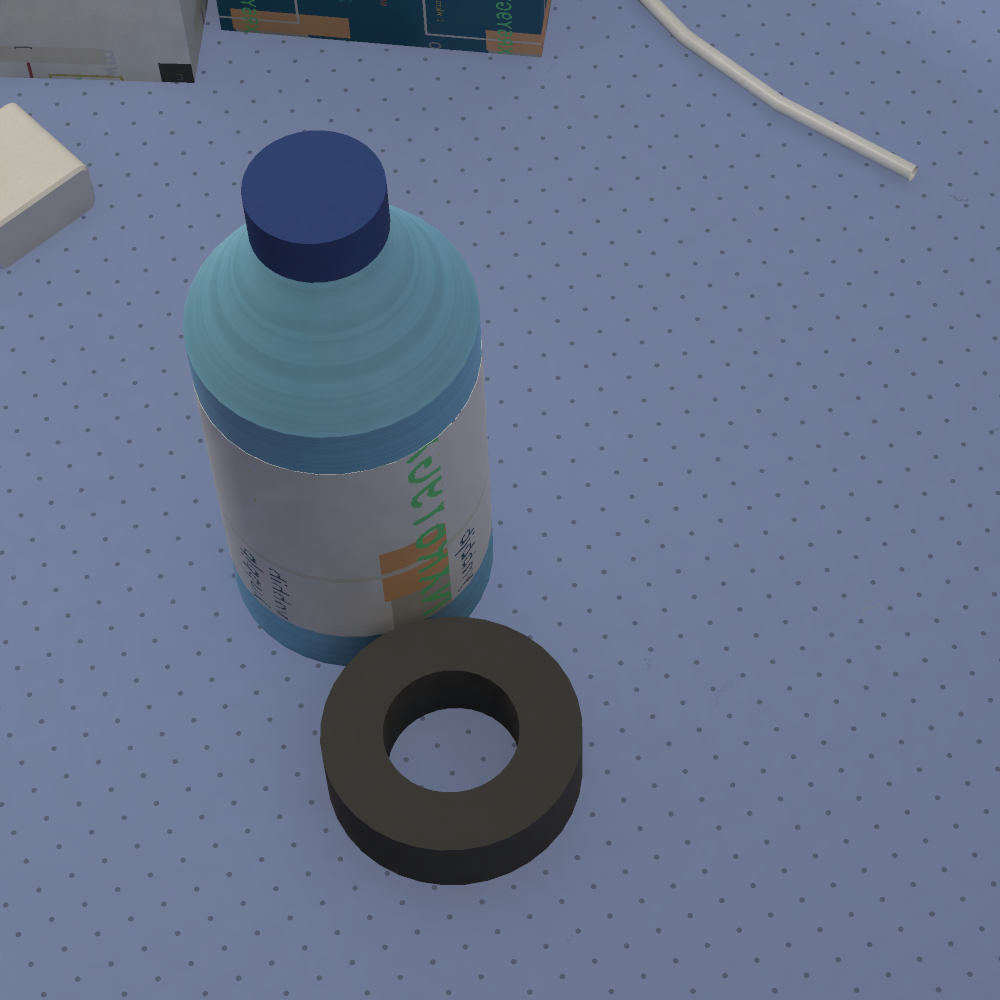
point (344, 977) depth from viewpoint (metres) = 0.61
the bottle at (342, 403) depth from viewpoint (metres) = 0.57
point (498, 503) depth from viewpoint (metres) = 0.68
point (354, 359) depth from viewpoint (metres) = 0.56
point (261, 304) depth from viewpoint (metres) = 0.56
